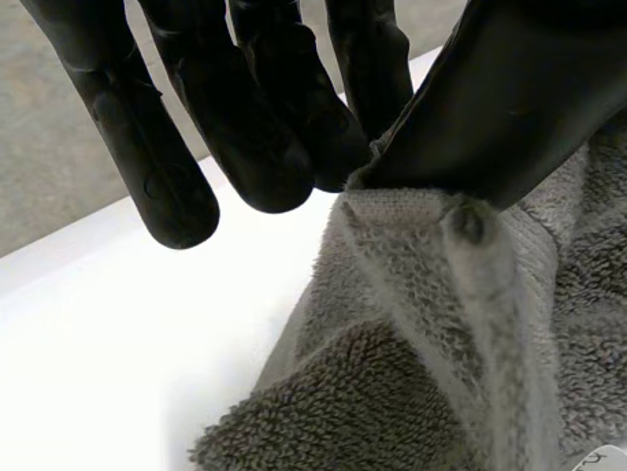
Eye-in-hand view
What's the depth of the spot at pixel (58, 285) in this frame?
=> Approx. 46.0 centimetres
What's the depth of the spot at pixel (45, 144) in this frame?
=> Approx. 59.7 centimetres
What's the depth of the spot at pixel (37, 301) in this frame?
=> Approx. 44.4 centimetres
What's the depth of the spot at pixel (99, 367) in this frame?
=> Approx. 32.7 centimetres
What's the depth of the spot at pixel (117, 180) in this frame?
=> Approx. 63.2 centimetres
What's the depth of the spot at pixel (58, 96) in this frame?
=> Approx. 58.8 centimetres
